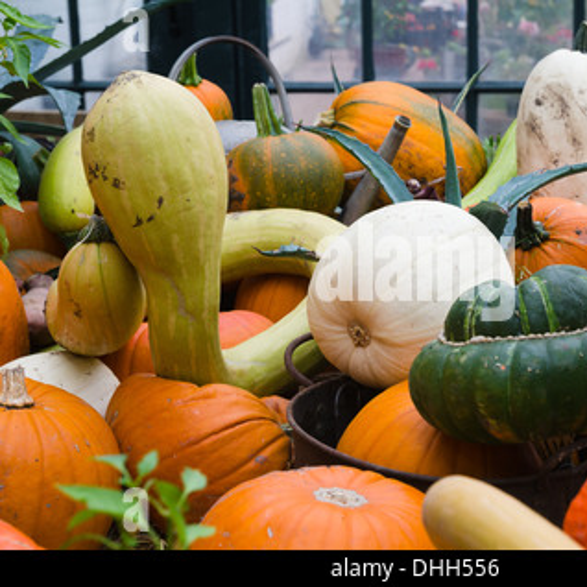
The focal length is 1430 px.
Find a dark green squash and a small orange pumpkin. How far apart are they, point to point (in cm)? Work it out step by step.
Dark green squash: pixel (541, 360), depth ≈ 118.2 cm
Small orange pumpkin: pixel (318, 514), depth ≈ 112.3 cm
Gap across the image ≈ 21.5 cm
Depth gap = 118.2 - 112.3 = 5.9 cm
Total distance = √(gap across the image² + depth gap²) = √(21.5² + 5.9²) = 22.3 cm
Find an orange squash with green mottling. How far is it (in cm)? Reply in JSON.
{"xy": [419, 139], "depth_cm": 202.3}
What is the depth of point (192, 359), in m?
1.398
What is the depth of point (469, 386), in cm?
119.3
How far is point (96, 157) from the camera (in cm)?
130.0
